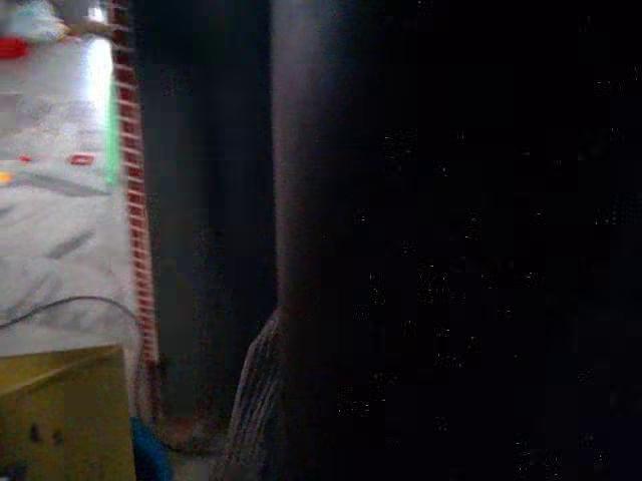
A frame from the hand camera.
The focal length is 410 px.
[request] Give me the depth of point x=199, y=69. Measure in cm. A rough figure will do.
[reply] 41 cm or so.
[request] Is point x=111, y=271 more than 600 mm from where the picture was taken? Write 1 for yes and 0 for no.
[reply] 1
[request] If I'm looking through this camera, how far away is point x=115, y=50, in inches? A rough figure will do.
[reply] That's 16 in.
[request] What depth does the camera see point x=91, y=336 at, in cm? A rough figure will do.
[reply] Its depth is about 98 cm.
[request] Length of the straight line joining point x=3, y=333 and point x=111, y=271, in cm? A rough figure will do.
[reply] About 28 cm, straight-line.
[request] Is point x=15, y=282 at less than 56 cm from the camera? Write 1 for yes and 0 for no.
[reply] 0
